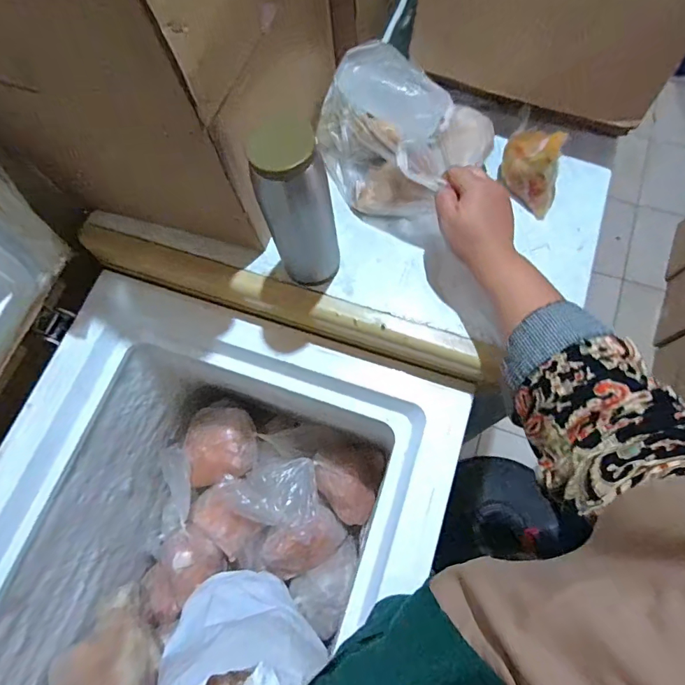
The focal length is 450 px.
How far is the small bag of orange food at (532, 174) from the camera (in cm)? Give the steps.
Edges: (557, 131), (537, 219)
Actual size ≈ 11.4 cm
Apparent size = √((557 - 537)² + (219 - 131)²) = 90 px
Depth = focal length × actual size / apparent size = 450 × 11.4 / 90 = 57.0 cm
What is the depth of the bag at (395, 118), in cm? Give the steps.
Edges: (341, 59), (482, 165)
Actual size ≈ 22.1 cm
Apparent size = √((482 - 341)² + (165 - 59)²) = 176 px
Depth = focal length × actual size / apparent size = 450 × 22.1 / 176 = 56.5 cm
